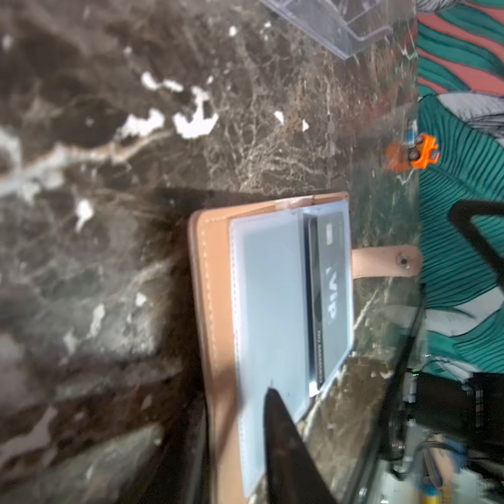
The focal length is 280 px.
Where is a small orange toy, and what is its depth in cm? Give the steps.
Location: (423, 154)
Opposite edges: (417, 135), (428, 164)
Span in pixels = sqrt((428 - 417)^2 + (164 - 135)^2) = 31 px
Physical span ≈ 4.4 cm
Distance = focal length * physical span / span in pixels = 280 * 4.4 / 31 = 39.7 cm
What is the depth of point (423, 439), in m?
0.39
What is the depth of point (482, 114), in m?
0.51
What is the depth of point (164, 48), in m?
0.09
